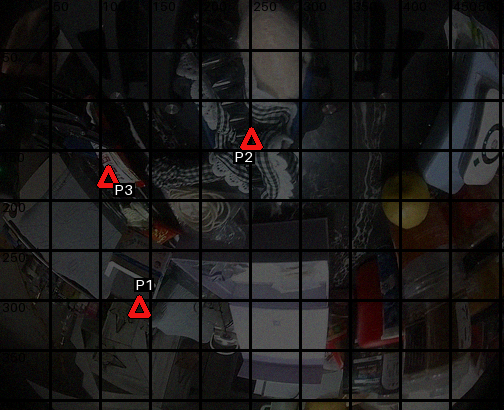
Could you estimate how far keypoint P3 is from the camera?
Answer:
0.246 m
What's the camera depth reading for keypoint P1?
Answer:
1.830 m
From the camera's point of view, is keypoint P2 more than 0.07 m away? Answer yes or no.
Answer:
yes
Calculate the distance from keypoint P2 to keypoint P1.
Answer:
2.644 m
